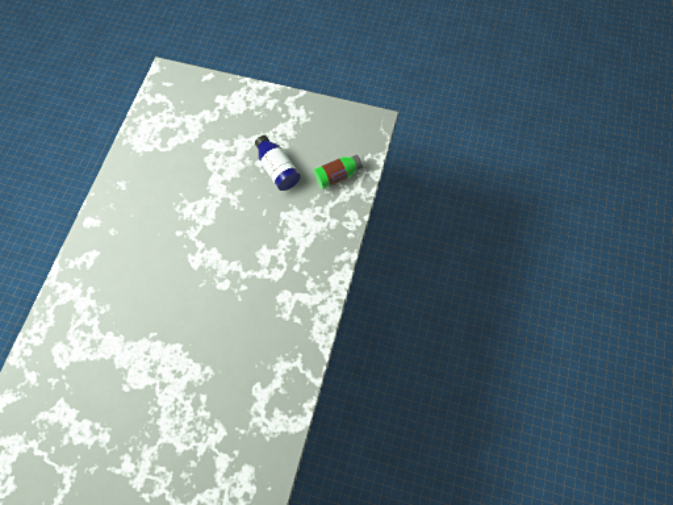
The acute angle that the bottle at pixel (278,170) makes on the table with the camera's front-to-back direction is 31°.
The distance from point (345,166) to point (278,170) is 13.2cm.
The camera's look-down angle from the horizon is 70°.
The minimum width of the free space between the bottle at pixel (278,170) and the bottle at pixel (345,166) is 2.9cm.
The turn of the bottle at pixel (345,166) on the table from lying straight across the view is 26°.
